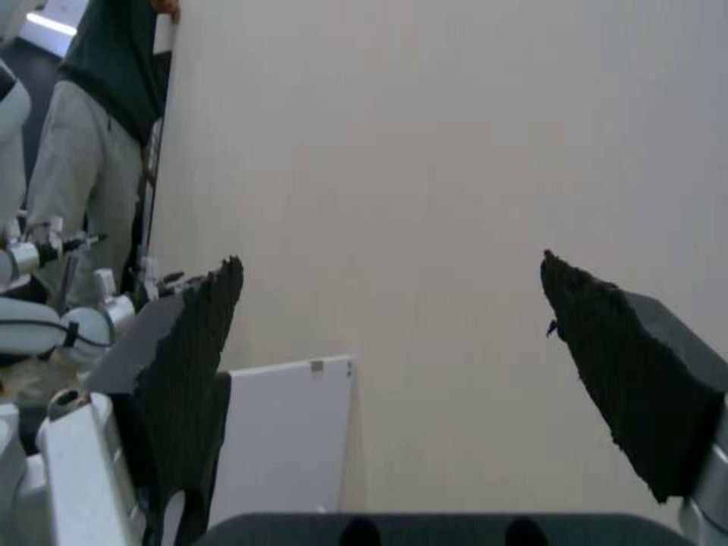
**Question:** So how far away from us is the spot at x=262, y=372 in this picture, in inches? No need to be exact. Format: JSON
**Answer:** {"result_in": 29}

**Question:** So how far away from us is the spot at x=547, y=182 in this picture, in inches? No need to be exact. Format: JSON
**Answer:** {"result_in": 31}

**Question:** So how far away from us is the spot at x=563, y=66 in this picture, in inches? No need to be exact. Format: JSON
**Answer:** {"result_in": 31}

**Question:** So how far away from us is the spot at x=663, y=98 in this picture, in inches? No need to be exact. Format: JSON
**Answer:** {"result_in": 27}

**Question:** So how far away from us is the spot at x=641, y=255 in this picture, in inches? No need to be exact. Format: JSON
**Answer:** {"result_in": 28}

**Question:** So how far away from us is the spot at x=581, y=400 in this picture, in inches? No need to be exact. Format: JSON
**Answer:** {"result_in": 29}

